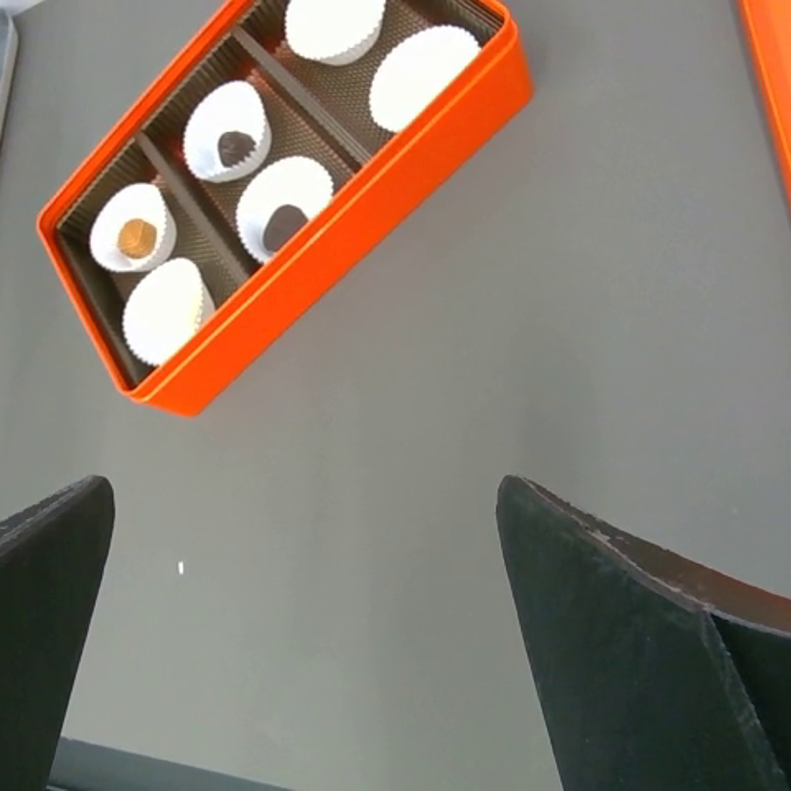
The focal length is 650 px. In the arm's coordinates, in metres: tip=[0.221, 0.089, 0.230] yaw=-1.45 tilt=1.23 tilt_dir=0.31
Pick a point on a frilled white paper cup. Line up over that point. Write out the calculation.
Frilled white paper cup: at (233, 107)
Spot straight below the gripper: (508, 556)
Gap right in the picture ≈ -0.161 m
Gap up in the picture ≈ 0.324 m
Picture right, in the arm's axes = (cos(yaw), sin(yaw)) = (cos(-1.45), sin(-1.45)) = (0.121, -0.993)
Picture up, in the arm's axes = (-sin(yaw), cos(yaw)) = (0.993, 0.121)
Move = gap right × picture right + gap up × picture up = -0.161 × (0.121, -0.993) + 0.324 × (0.993, 0.121) = (0.302, 0.199) m
Target = tip + move = (0.221, 0.089) + (0.302, 0.199) = (0.523, 0.288) m
Length of the move = √(0.302² + 0.199²) = 0.362 m
Lined up already (within 0.02 m)? 0.362 ≥ 0.02, so no
